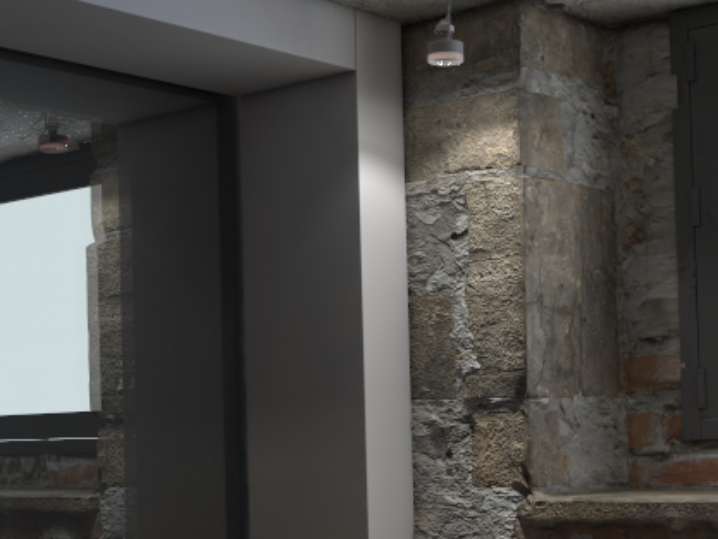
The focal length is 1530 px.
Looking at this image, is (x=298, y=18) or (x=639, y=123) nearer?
(x=298, y=18)

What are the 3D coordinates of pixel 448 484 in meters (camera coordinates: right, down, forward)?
(0.20, 0.47, 3.34)

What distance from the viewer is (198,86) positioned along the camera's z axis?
139 inches

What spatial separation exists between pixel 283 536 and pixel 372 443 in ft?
1.09

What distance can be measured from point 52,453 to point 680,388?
1384 mm

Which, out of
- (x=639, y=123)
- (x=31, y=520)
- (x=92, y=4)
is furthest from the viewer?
(x=639, y=123)

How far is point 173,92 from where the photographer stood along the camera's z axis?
3.50 m

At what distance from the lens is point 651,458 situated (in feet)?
11.3

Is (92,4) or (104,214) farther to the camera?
(104,214)

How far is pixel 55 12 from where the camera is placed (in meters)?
2.90

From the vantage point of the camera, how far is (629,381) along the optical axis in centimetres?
348

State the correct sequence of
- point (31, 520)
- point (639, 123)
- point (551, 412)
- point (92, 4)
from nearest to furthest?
point (92, 4) → point (31, 520) → point (551, 412) → point (639, 123)

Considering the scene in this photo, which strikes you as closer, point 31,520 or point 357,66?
point 31,520

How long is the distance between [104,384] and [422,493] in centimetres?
74

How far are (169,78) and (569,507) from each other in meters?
1.29

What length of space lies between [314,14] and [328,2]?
57mm

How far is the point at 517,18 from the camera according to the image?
3.32m

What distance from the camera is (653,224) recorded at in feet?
11.4

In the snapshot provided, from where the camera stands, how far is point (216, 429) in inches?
138

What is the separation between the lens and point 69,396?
10.5 feet

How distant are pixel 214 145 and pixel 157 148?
176 mm

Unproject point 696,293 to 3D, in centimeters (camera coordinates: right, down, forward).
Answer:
(75, 5, 338)

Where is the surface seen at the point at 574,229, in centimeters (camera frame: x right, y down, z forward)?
(48, -9, 339)
